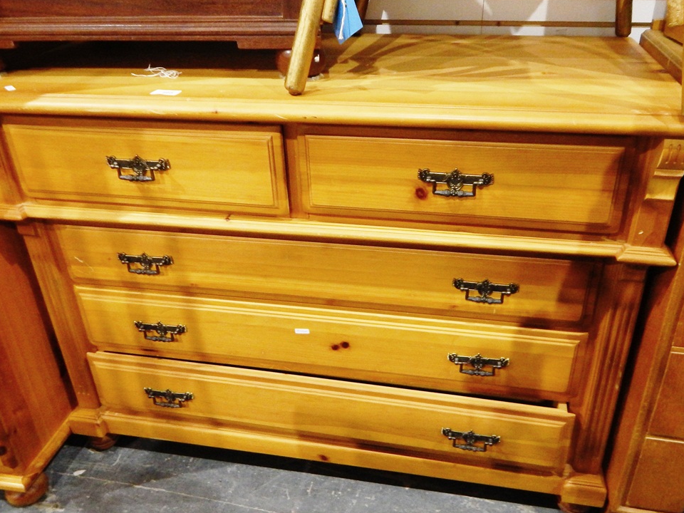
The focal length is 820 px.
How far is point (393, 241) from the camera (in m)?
1.37
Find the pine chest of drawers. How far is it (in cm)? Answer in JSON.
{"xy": [348, 246], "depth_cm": 141.2}
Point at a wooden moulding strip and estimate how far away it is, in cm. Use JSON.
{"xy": [328, 454], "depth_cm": 166.4}
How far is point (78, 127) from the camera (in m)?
1.40
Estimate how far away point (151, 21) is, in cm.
143.0
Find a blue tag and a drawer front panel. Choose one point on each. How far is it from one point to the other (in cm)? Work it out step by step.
Blue tag: at (346, 18), depth ~ 132.4 cm
Drawer front panel: at (332, 273), depth ~ 144.8 cm
Difference across the image ~ 41.0 cm
Depth difference = 144.8 - 132.4 = 12.4 cm
Distance = sqrt(difference across the image**2 + depth difference**2) = sqrt(41.0**2 + 12.4**2) = 42.8 cm
